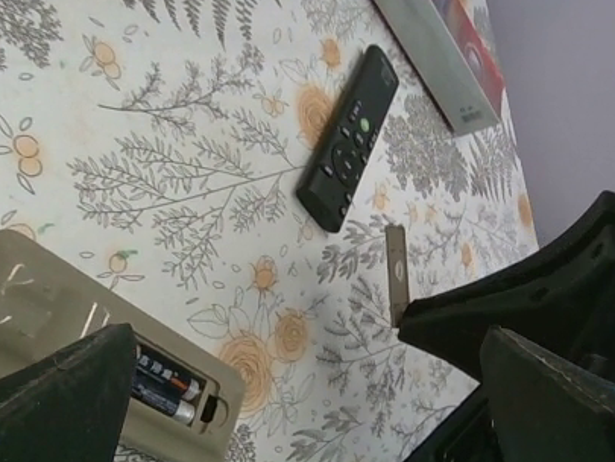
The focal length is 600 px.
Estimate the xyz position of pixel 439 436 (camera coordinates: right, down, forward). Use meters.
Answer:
(0.100, 0.155, 0.439)

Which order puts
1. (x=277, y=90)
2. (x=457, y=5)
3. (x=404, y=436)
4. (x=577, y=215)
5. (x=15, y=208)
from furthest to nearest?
(x=577, y=215), (x=457, y=5), (x=404, y=436), (x=277, y=90), (x=15, y=208)

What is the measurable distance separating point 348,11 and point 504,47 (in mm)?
349

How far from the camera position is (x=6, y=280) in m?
0.197

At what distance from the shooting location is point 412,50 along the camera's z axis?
48.6 cm

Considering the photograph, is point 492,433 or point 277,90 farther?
point 492,433

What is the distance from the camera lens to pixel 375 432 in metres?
0.378

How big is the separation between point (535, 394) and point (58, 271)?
16.7 cm

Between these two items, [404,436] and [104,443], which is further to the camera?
[404,436]

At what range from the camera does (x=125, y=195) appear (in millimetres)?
263

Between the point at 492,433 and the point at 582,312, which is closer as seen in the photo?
the point at 582,312

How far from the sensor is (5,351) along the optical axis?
192 millimetres

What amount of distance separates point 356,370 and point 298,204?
111mm

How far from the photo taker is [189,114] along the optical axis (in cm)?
30.1

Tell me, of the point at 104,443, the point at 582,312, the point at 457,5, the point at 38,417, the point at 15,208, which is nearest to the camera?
the point at 38,417

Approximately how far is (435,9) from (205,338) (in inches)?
12.24

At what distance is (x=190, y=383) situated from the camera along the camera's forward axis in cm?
24.8

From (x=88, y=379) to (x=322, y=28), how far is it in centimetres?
33.5

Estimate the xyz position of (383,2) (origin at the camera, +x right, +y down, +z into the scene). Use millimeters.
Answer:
(58, -173, 461)

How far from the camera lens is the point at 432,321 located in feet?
0.988

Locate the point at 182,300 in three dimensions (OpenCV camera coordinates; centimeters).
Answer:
(-5.8, 3.2, 27.7)

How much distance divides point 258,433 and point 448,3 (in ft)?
1.178

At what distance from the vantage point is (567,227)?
2.307ft
